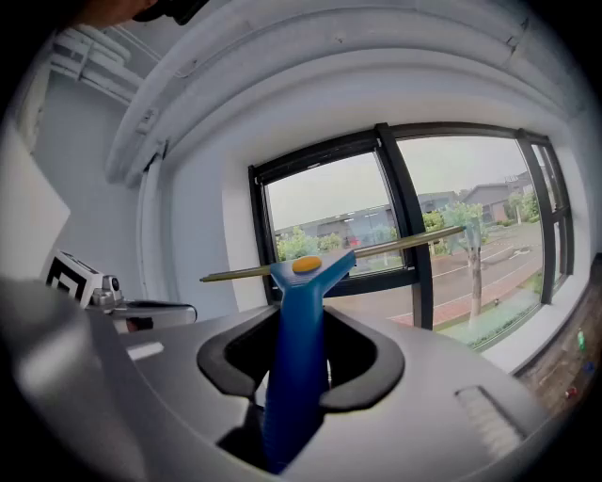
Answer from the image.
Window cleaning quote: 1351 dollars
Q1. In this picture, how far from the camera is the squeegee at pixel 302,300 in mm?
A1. The squeegee at pixel 302,300 sits about 89 mm away.

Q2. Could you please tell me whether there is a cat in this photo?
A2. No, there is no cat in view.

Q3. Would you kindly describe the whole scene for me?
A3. A gripper with dark fingers holds a blue-handled tool that has a long, thin bar across its top. Behind it is a pale room with large dark-framed windows and pipes near the ceiling. Trees, a road and low buildings can be seen outside.

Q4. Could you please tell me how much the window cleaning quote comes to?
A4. 1351 dollars

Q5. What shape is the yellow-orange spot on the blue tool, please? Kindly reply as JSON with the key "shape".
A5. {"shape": "oval"}

